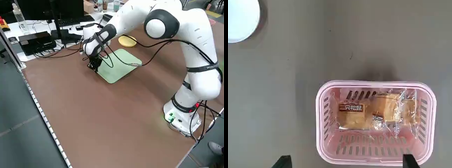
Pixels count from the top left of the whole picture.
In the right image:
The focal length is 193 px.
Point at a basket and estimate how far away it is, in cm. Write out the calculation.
Position in the image: (374, 155)
Edge pixels: (316, 121), (434, 125)
Size in the image = sqrt((434 - 316)**2 + (125 - 121)**2) = 118 px
Real size ~ 27.7 cm
Depth = focal length * real size / size in the image = 193 * 27.7 / 118 = 45.3 cm
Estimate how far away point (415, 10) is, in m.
0.552
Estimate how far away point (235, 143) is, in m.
0.628
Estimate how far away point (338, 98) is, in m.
0.586
